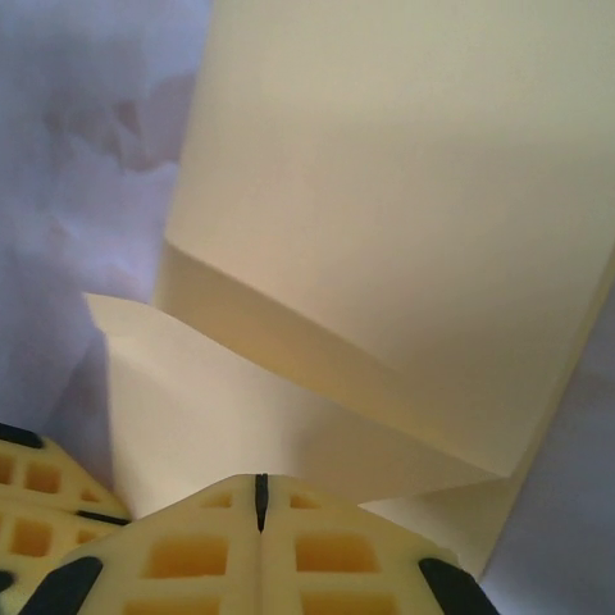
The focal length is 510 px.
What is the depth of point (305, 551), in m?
0.071
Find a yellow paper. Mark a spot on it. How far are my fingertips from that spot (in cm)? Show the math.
Where the fingertips would meet: at (263, 503), depth ≈ 9.3 cm
Yellow paper: at (418, 180), depth ≈ 10.0 cm
Ahead = object depth - fingertip depth = 10.0 - 9.3 = 0.7 cm
Right of the fingertips ≈ 3.1 cm
Down from the fingertips ≈ -6.2 cm
Distance = √(ahead² + right² + down²) = √(0.7² + 3.1² + (-6.2)²) = 7.0 cm
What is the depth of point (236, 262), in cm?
12.7
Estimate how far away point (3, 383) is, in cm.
19.2
